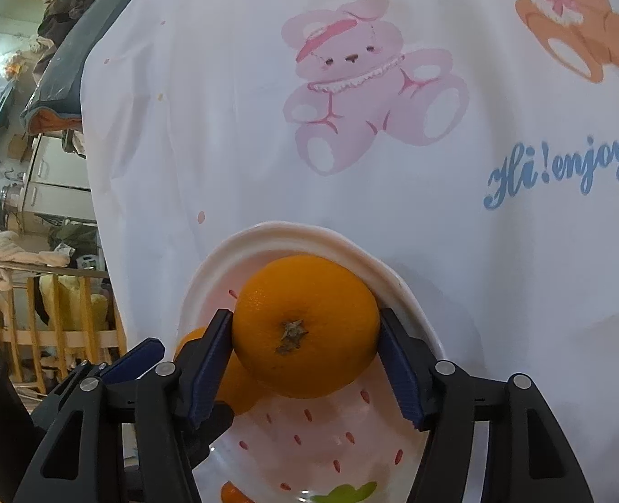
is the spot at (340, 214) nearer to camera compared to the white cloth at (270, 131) yes
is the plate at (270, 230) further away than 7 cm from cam yes
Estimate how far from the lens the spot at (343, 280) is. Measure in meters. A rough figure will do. The camera sees the spot at (343, 280) at a depth of 0.11 m.
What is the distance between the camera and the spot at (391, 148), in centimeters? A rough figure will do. Relative to the camera, the spot at (391, 148) sits at a depth of 13 cm.
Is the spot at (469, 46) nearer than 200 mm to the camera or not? yes
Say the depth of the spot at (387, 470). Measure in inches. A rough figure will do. The camera is separated from the spot at (387, 470) by 4 in.
